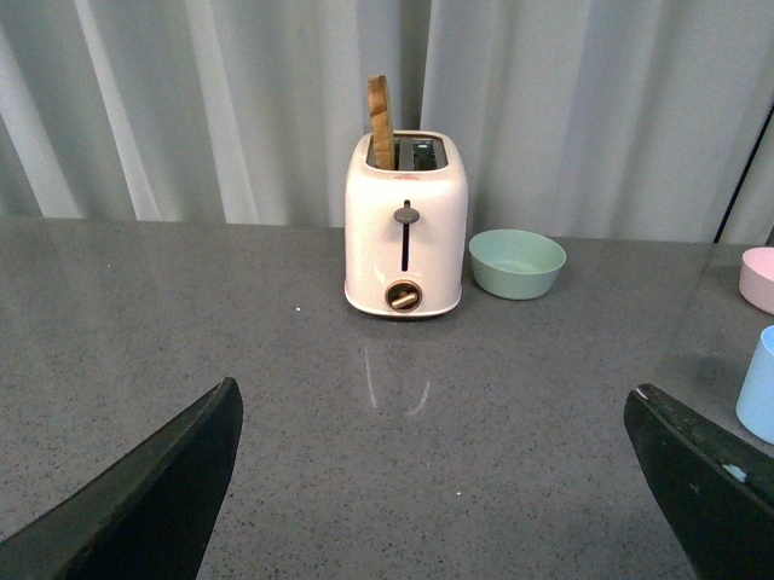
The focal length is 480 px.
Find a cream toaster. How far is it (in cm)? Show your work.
Pixel: (406, 212)
Opposite edges: (345, 224), (465, 224)
Size in the image = 465 − 345 = 120 px
Actual size ≈ 12.3 cm
Distance = focal length × actual size / size in the image = 480 × 12.3 / 120 = 49.2 cm
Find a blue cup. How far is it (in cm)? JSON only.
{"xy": [756, 398], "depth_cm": 40.7}
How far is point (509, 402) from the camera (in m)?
0.442
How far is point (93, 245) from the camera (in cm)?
71.7
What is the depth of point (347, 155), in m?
0.697
